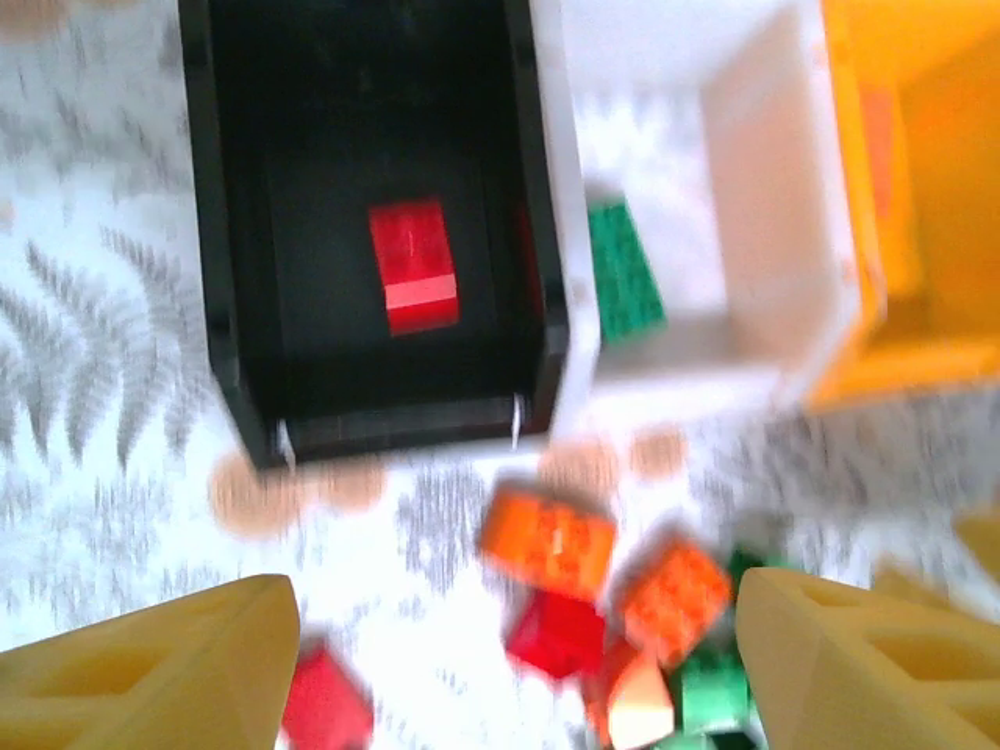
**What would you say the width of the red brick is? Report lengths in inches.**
About 1.2 inches.

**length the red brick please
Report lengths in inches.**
About 2.2 inches.

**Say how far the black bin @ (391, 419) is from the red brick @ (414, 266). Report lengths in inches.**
About 2.7 inches.

